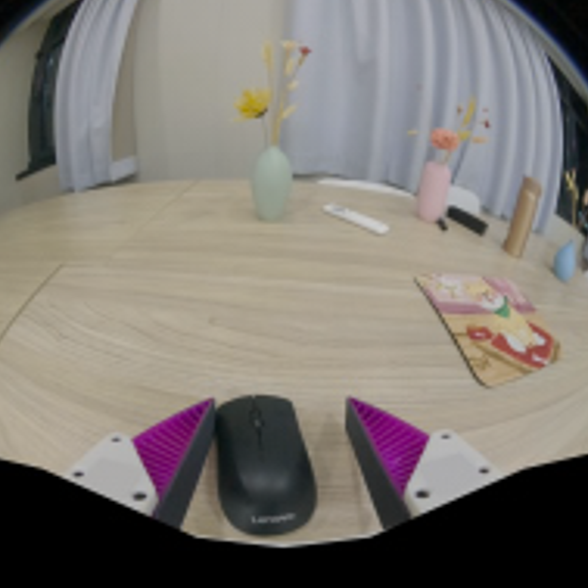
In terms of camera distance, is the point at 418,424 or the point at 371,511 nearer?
the point at 371,511

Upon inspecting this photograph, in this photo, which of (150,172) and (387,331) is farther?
(150,172)

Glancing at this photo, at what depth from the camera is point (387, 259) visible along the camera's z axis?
0.41 m

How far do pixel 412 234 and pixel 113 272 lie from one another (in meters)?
0.53

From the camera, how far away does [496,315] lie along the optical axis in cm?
31.2

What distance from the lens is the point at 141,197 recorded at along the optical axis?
0.60m

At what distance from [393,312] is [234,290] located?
0.615 feet

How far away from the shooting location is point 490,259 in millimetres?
469

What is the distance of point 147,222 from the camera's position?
1.532 feet

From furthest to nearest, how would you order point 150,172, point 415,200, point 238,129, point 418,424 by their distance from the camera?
point 150,172 > point 238,129 > point 415,200 > point 418,424

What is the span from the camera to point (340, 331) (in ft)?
0.90

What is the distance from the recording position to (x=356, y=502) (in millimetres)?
139

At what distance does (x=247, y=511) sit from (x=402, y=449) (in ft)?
0.26

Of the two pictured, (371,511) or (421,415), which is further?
(421,415)

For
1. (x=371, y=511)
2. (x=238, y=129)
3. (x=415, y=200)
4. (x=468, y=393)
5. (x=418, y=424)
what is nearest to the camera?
(x=371, y=511)

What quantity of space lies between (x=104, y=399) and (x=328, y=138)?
44.64 inches

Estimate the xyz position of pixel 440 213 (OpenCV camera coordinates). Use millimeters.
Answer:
(350, -194, 562)

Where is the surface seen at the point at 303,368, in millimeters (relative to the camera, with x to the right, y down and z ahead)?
(8, 65, 233)

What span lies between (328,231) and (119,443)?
442mm

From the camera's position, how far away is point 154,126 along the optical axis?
931mm

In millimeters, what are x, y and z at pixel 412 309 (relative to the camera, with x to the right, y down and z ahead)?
(145, 18, 311)

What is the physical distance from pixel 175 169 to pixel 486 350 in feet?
4.24

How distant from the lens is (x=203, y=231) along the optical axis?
1.431ft
